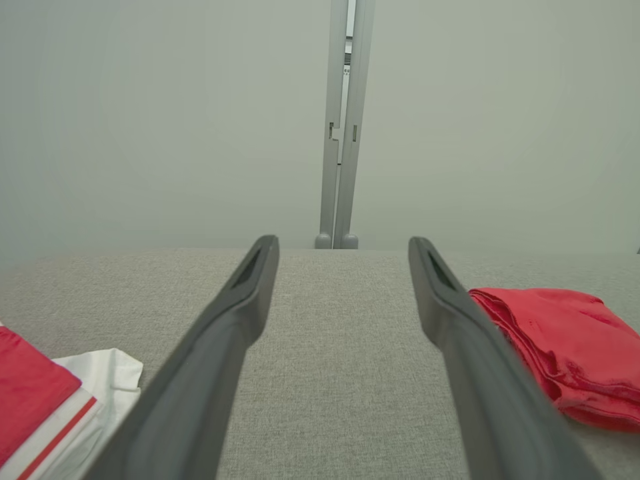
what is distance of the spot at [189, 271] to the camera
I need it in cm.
roughly 40.0 cm

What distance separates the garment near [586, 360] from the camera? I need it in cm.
roughly 21.1 cm

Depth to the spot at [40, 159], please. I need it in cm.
roughly 66.0 cm

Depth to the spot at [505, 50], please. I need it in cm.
roughly 64.2 cm

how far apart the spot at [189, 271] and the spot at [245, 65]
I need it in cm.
roughly 43.8 cm

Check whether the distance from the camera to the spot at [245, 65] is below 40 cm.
no

